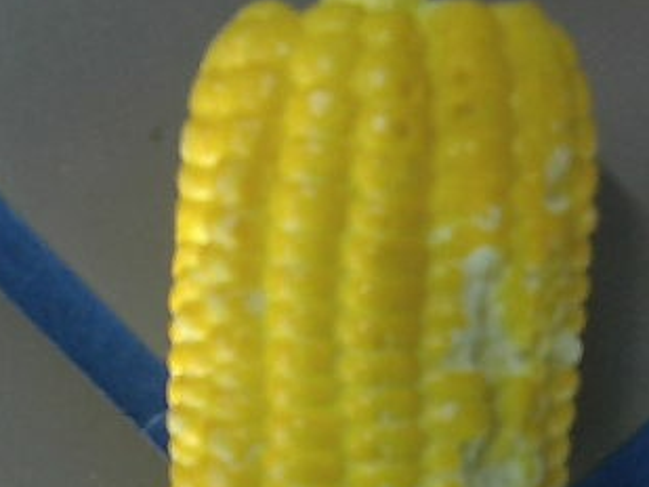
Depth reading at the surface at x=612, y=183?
Looks like 0.155 m.
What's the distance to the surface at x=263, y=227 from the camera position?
0.104 m, roughly.
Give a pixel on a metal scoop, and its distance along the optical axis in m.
I can't tell, because I don't see any metal scoop.
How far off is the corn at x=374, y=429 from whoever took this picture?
Looks like 0.104 m.
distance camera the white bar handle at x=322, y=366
I can't find the white bar handle in this picture.
